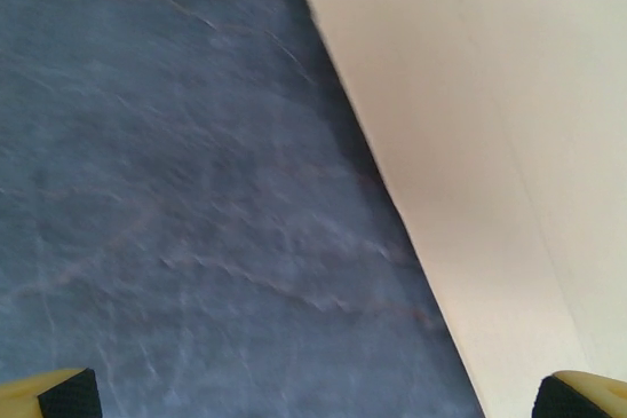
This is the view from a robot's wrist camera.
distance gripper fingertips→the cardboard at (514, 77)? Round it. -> The gap is 0.12 m.
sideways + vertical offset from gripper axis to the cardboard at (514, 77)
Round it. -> Shift 0.06 m to the right and 0.05 m up.
